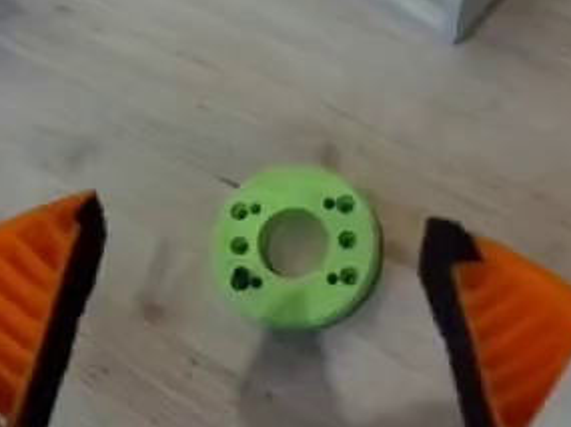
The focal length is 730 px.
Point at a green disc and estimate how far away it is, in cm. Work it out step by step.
Pixel: (291, 303)
Edges: (213, 247), (377, 247)
Apparent span = 377 − 213 = 164 px
Real span ≈ 8.7 cm
Depth = focal length × real span ÷ apparent span = 730 × 8.7 ÷ 164 = 38.7 cm
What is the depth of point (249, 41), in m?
0.45
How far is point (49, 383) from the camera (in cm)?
15.6
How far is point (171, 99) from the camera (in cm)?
44.5
